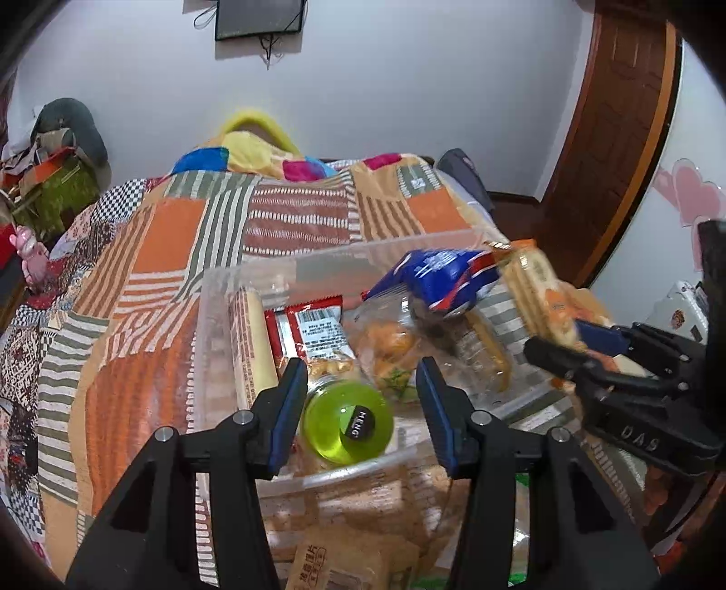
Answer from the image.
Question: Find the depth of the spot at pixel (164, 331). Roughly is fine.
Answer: 0.23 m

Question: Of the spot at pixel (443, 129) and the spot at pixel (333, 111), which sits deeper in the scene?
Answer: The spot at pixel (443, 129)

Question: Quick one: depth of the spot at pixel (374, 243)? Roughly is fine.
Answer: 0.22 m

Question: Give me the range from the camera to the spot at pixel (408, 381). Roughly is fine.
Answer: 0.16 m

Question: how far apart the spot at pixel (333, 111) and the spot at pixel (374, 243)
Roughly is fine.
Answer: 1.33 m

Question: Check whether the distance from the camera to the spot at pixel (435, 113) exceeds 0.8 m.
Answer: Yes

